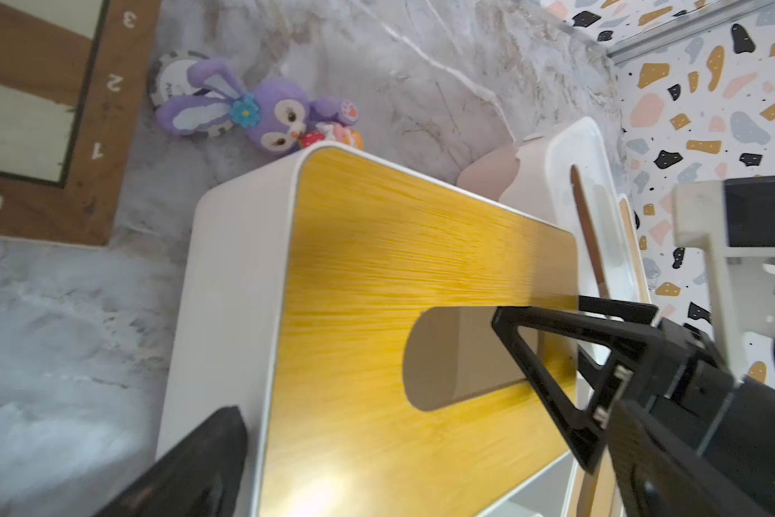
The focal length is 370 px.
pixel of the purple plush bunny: (260,108)
